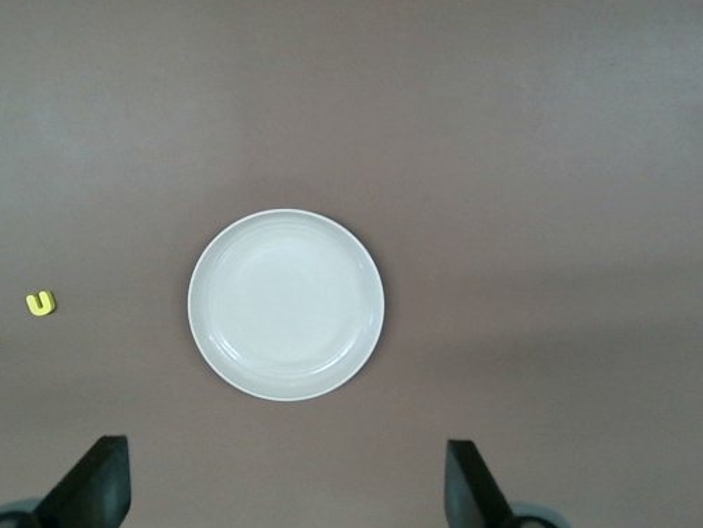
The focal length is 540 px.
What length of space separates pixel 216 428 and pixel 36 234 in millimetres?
281

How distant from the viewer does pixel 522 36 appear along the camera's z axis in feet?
1.761

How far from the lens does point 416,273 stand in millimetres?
569

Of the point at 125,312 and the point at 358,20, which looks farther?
the point at 125,312

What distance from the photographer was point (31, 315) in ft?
1.840

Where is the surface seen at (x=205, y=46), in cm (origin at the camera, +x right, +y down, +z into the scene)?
(-14.6, -21.7, 52.6)

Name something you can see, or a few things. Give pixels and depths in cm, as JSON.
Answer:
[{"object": "empty beige plate", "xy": [286, 305], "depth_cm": 56.3}]

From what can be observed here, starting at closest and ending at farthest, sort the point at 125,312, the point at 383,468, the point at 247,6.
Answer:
the point at 247,6 < the point at 125,312 < the point at 383,468

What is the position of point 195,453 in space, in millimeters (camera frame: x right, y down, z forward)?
(-173, 210, 591)

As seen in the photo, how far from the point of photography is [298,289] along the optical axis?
0.561m

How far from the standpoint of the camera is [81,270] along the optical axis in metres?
0.556

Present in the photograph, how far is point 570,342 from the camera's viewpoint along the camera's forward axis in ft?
1.922

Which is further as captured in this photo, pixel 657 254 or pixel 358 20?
pixel 657 254

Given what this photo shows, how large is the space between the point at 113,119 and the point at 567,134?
1.514 ft

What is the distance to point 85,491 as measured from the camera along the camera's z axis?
0.120 meters

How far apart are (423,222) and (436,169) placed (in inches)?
2.18

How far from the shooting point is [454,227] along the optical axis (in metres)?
0.563

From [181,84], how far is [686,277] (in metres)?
0.561
